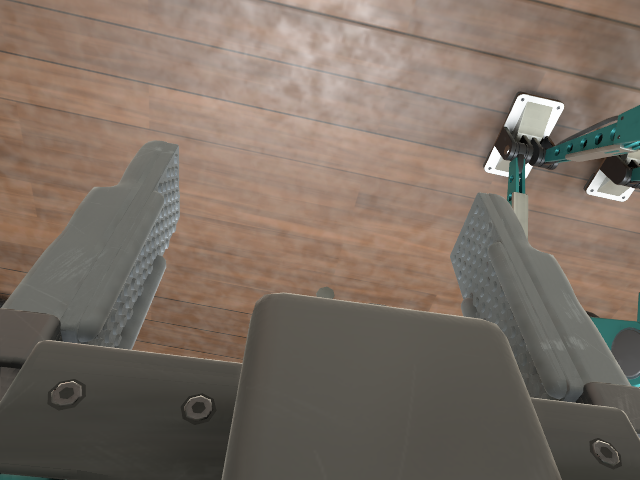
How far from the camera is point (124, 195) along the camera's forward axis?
0.386 ft

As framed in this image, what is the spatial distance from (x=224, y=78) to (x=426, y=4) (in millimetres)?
483

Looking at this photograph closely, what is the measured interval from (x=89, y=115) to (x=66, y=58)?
14.0 cm

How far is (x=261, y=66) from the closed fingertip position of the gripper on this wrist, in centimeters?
103.6

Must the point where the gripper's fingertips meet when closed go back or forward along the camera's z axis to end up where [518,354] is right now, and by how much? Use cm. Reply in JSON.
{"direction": "back", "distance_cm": 4.2}

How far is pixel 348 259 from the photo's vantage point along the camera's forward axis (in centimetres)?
143.3

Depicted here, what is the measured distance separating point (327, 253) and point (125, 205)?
131.2 cm

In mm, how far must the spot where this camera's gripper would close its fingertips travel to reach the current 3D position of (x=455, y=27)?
1028

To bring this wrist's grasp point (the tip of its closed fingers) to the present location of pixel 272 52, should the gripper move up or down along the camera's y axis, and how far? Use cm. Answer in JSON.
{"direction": "up", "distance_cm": 41.7}

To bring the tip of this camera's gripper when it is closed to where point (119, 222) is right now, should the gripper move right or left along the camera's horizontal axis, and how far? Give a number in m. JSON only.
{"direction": "left", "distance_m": 0.048}

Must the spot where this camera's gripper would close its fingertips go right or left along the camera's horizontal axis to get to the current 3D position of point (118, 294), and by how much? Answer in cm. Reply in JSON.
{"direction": "left", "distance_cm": 4.3}

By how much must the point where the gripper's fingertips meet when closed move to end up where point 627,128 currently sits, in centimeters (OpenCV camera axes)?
(51.7, -17.6, 64.3)

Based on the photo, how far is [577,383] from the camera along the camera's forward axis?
9.6 cm

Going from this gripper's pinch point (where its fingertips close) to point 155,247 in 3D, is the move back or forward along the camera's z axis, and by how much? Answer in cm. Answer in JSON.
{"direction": "back", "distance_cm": 2.3}

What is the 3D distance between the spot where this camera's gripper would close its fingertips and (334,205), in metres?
1.168

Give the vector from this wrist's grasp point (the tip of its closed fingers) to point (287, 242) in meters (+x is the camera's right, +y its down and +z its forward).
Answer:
(-0.098, 0.019, 1.250)

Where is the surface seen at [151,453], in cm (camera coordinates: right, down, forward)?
(-2.1, 2.7, 6.0)

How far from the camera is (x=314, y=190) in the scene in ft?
4.255

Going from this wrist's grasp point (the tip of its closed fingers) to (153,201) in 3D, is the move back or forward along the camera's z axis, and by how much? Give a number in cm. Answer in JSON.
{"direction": "back", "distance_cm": 3.7}

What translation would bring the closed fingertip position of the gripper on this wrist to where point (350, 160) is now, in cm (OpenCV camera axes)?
(7.8, -19.5, 107.9)
